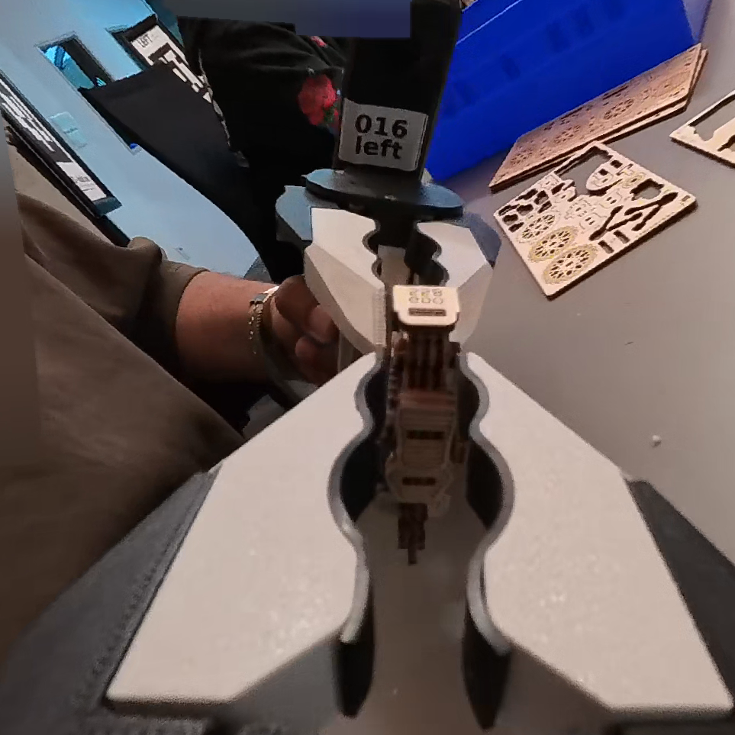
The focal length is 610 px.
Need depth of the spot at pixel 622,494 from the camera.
8.7 centimetres.
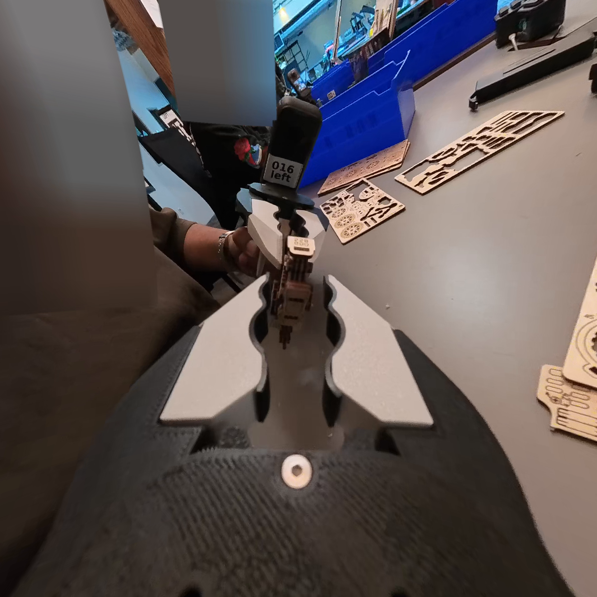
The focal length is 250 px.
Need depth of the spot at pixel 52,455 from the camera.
16.3 centimetres.
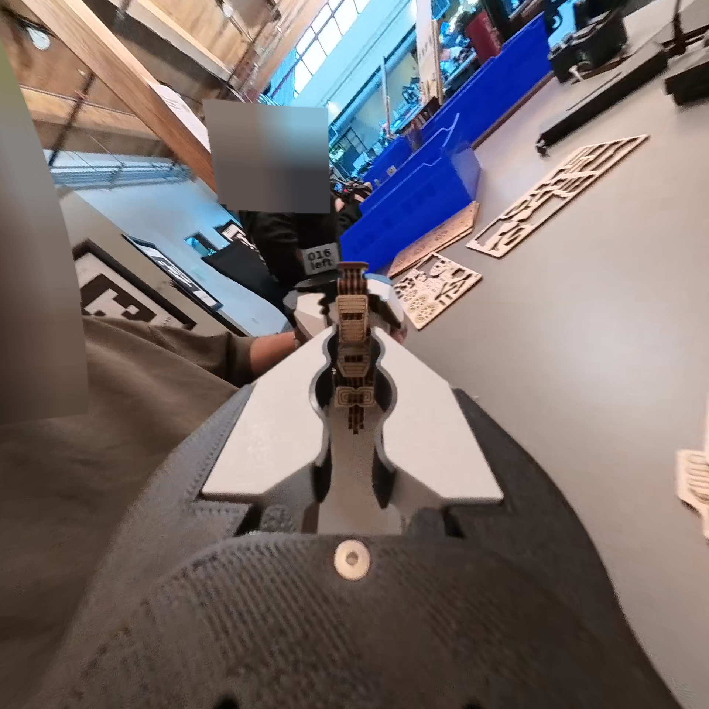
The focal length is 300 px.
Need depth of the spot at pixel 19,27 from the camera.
235.3 centimetres.
